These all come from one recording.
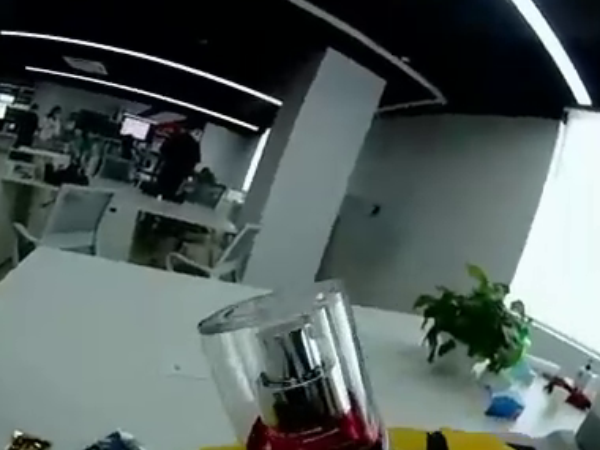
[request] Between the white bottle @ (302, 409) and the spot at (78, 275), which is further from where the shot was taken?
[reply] The spot at (78, 275)
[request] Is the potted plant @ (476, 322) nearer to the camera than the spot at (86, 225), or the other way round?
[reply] The potted plant @ (476, 322)
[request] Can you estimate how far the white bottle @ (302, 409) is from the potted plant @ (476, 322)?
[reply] Approximately 0.99 metres
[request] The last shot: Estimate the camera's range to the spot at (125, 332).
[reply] Approximately 0.62 metres
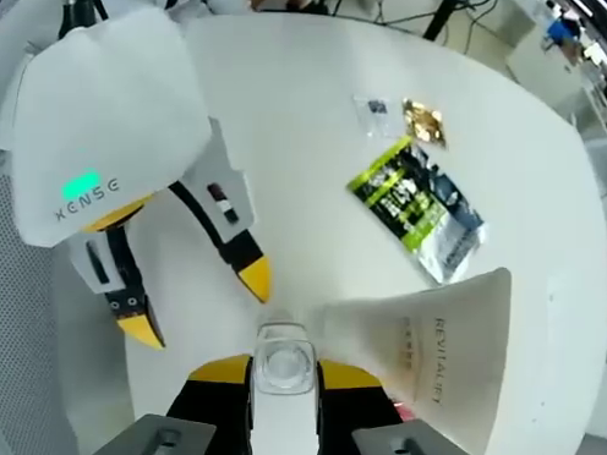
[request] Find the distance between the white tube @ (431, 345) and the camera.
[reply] Approximately 0.08 metres
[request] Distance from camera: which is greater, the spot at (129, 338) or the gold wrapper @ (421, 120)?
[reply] The gold wrapper @ (421, 120)
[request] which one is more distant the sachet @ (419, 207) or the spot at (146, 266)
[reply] The sachet @ (419, 207)
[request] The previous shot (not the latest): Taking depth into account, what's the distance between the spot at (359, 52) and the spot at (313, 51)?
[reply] Approximately 0.48 metres
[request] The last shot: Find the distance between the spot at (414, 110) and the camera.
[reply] Approximately 0.30 metres
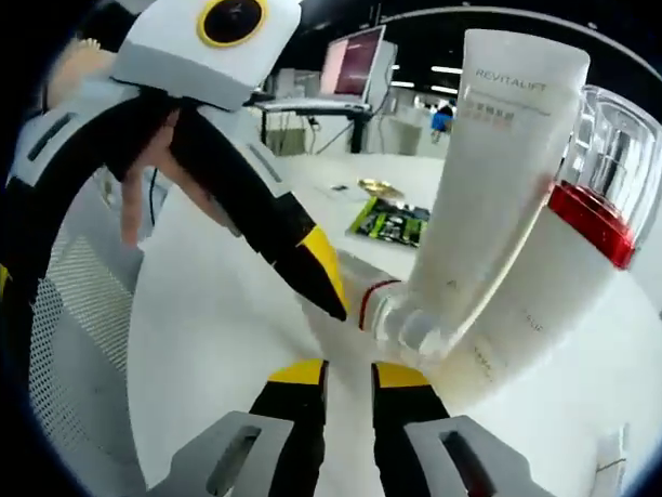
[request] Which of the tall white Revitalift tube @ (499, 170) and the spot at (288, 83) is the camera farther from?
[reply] The spot at (288, 83)
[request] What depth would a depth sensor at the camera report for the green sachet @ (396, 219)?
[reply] Approximately 0.28 metres
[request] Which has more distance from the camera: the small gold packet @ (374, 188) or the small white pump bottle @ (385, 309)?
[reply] The small gold packet
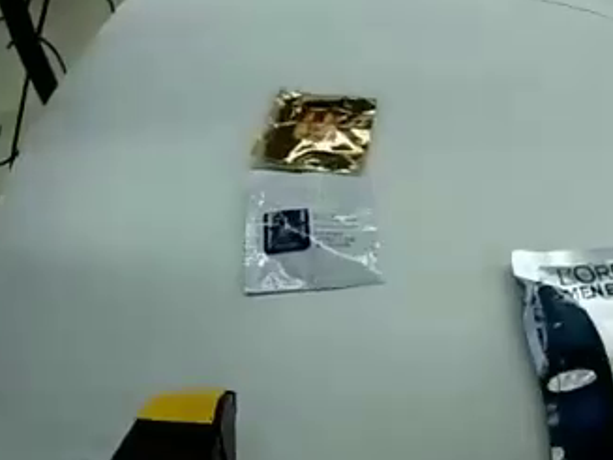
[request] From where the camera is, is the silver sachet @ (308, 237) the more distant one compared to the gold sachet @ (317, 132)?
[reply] No
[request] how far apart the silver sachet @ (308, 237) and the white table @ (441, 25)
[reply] Approximately 0.22 metres
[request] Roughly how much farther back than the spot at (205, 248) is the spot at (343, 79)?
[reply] Approximately 0.05 metres
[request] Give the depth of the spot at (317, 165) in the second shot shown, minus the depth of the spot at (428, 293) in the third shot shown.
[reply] 0.16 metres
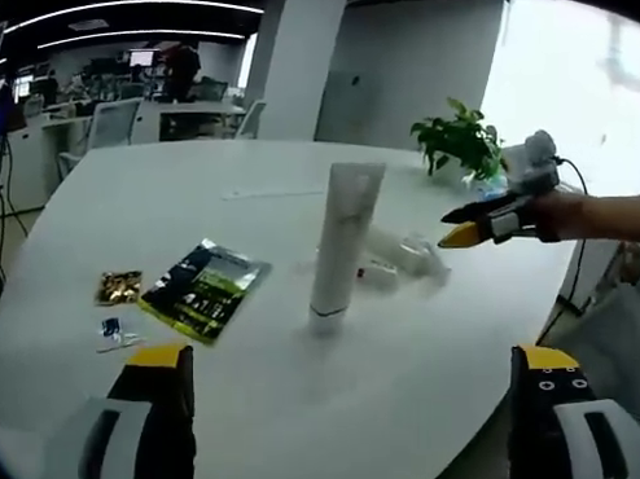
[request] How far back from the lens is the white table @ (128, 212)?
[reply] Approximately 0.43 metres
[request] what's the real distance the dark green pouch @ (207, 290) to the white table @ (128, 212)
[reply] Approximately 0.28 metres
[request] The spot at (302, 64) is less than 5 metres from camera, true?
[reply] Yes
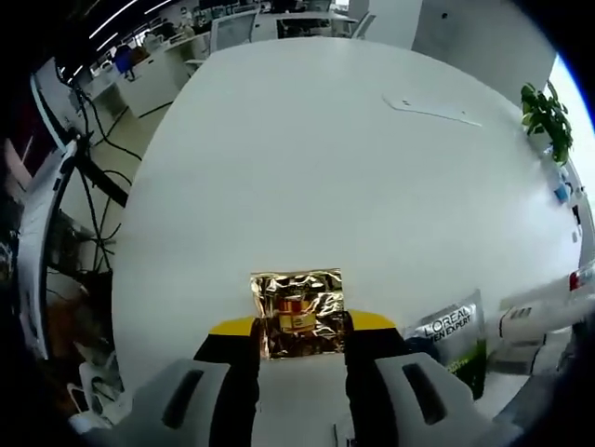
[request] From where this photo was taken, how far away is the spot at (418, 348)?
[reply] Approximately 0.13 metres
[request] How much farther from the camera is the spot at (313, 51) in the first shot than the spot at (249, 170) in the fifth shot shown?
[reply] 2.52 metres
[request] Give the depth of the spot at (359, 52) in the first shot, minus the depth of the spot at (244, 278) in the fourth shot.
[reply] 2.96 metres
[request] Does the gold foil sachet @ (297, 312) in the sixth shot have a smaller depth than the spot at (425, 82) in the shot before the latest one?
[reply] Yes
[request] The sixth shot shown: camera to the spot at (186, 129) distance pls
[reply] Approximately 0.27 metres
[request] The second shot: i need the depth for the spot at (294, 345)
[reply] Approximately 0.11 metres
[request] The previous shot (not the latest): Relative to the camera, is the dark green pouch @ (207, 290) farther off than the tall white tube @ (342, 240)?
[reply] Yes
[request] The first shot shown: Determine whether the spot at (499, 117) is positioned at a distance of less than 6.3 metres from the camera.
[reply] Yes
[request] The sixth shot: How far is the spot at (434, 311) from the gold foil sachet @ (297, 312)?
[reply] Approximately 0.14 metres
